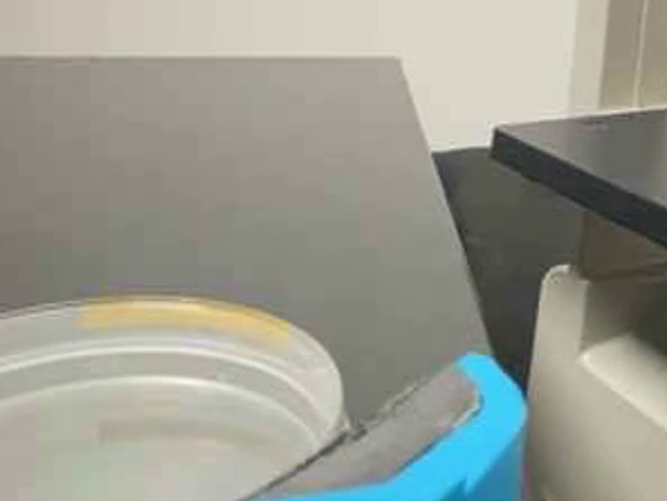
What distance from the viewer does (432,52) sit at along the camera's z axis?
1052mm

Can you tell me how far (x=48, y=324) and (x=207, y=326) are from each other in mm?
33

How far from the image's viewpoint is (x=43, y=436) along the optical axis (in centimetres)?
20.5

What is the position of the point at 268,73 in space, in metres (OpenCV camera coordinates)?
(-0.037, -0.103, 0.577)

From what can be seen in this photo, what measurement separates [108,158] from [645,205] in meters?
0.228

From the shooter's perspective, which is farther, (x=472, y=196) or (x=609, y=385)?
(x=472, y=196)

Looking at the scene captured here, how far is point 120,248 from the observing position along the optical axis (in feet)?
1.025

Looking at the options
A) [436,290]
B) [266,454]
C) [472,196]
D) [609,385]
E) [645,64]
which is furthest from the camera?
[472,196]

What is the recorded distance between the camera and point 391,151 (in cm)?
41.6

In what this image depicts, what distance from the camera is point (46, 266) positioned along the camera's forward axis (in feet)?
0.984

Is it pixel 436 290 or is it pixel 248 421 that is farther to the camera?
pixel 436 290

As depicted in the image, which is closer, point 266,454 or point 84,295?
point 266,454

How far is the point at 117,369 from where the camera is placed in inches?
8.64

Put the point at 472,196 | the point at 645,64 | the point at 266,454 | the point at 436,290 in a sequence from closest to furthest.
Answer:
the point at 266,454 → the point at 436,290 → the point at 645,64 → the point at 472,196

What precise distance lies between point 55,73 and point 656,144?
376 mm

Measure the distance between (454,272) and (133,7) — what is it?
0.837 m

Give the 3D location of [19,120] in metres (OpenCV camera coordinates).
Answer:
(-0.143, -0.059, 0.471)

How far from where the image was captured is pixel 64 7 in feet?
3.453

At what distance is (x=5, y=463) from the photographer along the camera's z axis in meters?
0.198

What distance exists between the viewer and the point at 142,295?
27.8 cm

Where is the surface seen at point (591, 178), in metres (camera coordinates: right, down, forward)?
(0.079, -0.022, 0.295)

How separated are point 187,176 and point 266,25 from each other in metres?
0.694

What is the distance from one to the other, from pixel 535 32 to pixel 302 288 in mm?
833
